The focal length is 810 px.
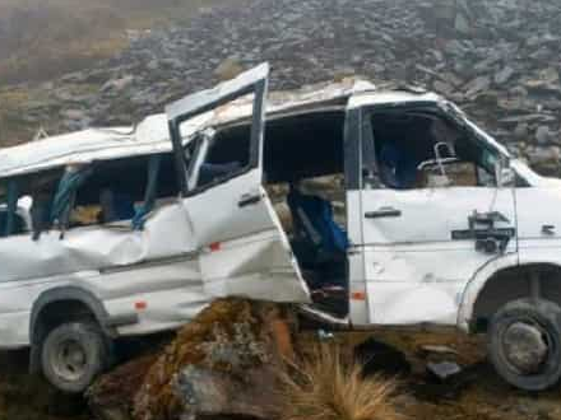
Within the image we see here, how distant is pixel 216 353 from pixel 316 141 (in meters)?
3.31

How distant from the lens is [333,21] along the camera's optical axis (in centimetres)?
2498

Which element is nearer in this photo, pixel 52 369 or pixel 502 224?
pixel 502 224

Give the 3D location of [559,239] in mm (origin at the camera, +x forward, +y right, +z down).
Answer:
(6148, 2117, 229)

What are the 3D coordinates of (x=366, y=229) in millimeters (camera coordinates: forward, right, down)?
(6520, 695, 160)

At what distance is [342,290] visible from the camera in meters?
7.32

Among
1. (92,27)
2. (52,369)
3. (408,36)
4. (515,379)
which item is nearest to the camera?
(515,379)

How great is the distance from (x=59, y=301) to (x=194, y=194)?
1870mm

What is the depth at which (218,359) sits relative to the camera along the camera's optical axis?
5781 millimetres

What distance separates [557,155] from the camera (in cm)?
1536

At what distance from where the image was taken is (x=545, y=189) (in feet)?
20.7

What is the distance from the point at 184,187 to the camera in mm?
6873

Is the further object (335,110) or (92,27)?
(92,27)

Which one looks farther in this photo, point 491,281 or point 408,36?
point 408,36

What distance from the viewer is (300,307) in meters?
6.81

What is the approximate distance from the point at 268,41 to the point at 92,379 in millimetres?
18335

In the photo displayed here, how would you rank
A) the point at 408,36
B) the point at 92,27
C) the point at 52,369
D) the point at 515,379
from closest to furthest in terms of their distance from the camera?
1. the point at 515,379
2. the point at 52,369
3. the point at 408,36
4. the point at 92,27

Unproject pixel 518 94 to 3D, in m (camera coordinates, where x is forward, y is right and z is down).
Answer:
(18.29, 5.35, -2.59)

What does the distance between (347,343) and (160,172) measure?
253 centimetres

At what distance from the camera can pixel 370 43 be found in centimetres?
2248

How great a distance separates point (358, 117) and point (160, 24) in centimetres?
2444

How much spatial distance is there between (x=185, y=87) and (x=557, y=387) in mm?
16573

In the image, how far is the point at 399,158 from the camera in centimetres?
759
